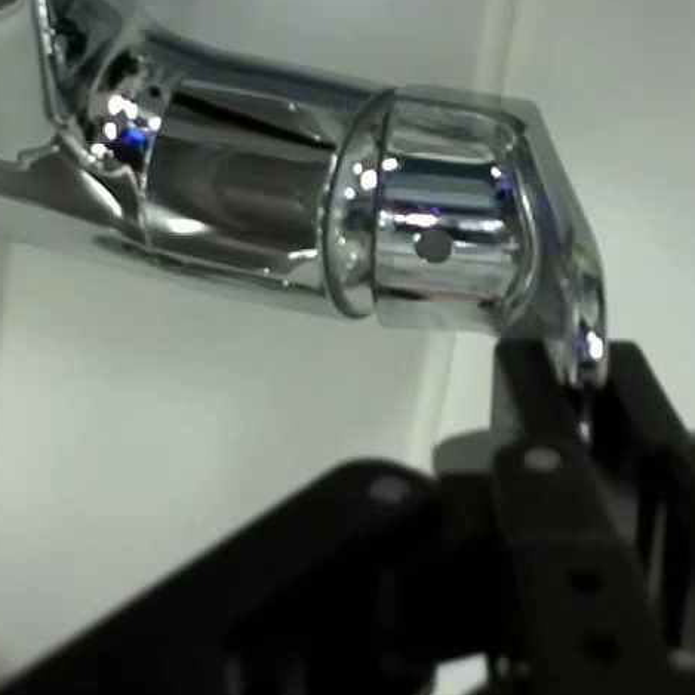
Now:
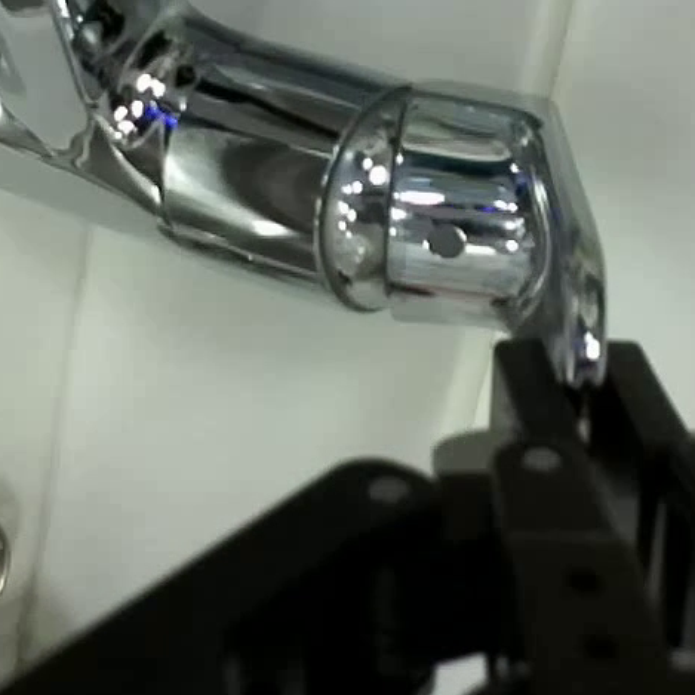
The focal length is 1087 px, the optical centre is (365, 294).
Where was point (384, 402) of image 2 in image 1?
[342, 421]
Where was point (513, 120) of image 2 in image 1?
[497, 123]
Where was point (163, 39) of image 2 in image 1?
[129, 58]
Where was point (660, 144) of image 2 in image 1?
[612, 139]
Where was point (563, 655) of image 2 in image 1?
on the gripper
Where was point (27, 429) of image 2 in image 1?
out of view
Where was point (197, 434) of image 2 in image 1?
[143, 466]
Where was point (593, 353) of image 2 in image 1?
on the gripper
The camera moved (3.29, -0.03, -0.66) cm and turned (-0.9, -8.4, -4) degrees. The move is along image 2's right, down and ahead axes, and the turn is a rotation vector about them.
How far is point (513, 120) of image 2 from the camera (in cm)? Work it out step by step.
Match in image 1: (497, 123)
Lens distortion: small
With the camera's turn undone = (497, 123) rotated by (0.9, 8.4, 4) degrees = (676, 116)
Shift in x = 676 - 513 = 163 px
Pixels from centre = 676 - 365 = 311 px
Depth = (focal length * move right - pixels from centre * move ahead) / shift = (1087 * 3.29 - 311 * (-0.66)) / 163 = (3576.23 - (-205.26)) / 163 = 3781.49 / 163 = 23.2 cm
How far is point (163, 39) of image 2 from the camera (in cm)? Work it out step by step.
Match in image 1: (129, 58)
Lens distortion: small
With the camera's turn undone = (129, 58) rotated by (0.9, 8.4, 4) degrees = (308, 35)
Shift in x = 308 - 163 = 145 px
Pixels from centre = 308 - 365 = -57 px
Depth = (focal length * move right - pixels from centre * move ahead) / shift = (1087 * 3.29 - (-57) * (-0.66)) / 145 = (3576.23 - 37.62) / 145 = 3538.61 / 145 = 24.4 cm
